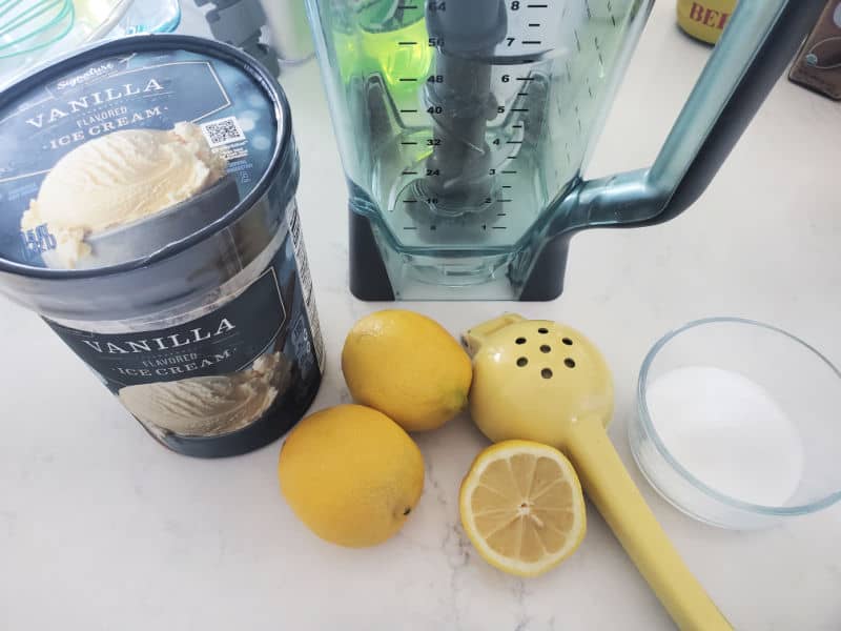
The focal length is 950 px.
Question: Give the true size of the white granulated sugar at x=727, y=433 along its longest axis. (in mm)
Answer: 92 millimeters

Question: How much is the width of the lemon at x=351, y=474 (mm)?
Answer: 63 millimeters

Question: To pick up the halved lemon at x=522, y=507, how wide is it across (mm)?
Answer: 58 millimeters

